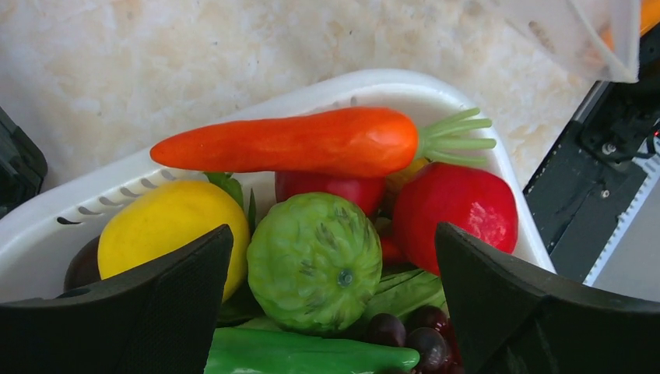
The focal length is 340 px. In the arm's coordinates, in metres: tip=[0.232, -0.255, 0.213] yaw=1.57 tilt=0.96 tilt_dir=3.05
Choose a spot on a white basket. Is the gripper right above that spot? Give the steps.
White basket: at (42, 241)
Where the gripper would land: (332, 229)
Offset right in the picture ≈ -0.153 m
Offset up in the picture ≈ -0.007 m
Picture right, in the arm's axes = (cos(yaw), sin(yaw)) = (cos(1.57), sin(1.57)) = (0.001, 1.000)
Picture up, in the arm's axes = (-sin(yaw), cos(yaw)) = (-1.000, 0.001)
Move = offset right · picture right + offset up · picture up = -0.153 · (0.001, 1.000) + (-0.007) · (-1.000, 0.001) = (0.007, -0.153) m
Goal = tip + move = (0.232, -0.255) + (0.007, -0.153) = (0.239, -0.408) m
Distance to move = √(0.007² + (-0.153)²) = 0.153 m
Lined up (within 0.02 m)? 0.153 ≥ 0.02, so no
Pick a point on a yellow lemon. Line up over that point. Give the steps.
Yellow lemon: at (180, 210)
Where the gripper would land: (332, 229)
Offset right in the picture ≈ -0.074 m
Offset up in the picture ≈ 0.009 m
Picture right, in the arm's axes = (cos(yaw), sin(yaw)) = (cos(1.57), sin(1.57)) = (0.001, 1.000)
Picture up, in the arm's axes = (-sin(yaw), cos(yaw)) = (-1.000, 0.001)
Move = offset right · picture right + offset up · picture up = -0.074 · (0.001, 1.000) + 0.009 · (-1.000, 0.001) = (-0.009, -0.074) m
Goal = tip + move = (0.232, -0.255) + (-0.009, -0.074) = (0.223, -0.329) m
Distance to move = √((-0.009)² + (-0.074)²) = 0.075 m
Lined up before the move (within 0.02 m)? 0.075 ≥ 0.02, so no
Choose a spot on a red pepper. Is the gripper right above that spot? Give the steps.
Red pepper: at (457, 195)
Where the gripper would land: (332, 229)
Offset right in the picture ≈ 0.074 m
Offset up in the picture ≈ 0.019 m
Picture right, in the arm's axes = (cos(yaw), sin(yaw)) = (cos(1.57), sin(1.57)) = (0.001, 1.000)
Picture up, in the arm's axes = (-sin(yaw), cos(yaw)) = (-1.000, 0.001)
Move = offset right · picture right + offset up · picture up = 0.074 · (0.001, 1.000) + 0.019 · (-1.000, 0.001) = (-0.019, 0.074) m
Goal = tip + move = (0.232, -0.255) + (-0.019, 0.074) = (0.213, -0.181) m
Distance to move = √((-0.019)² + 0.074²) = 0.076 m
Lined up (within 0.02 m)? 0.076 ≥ 0.02, so no
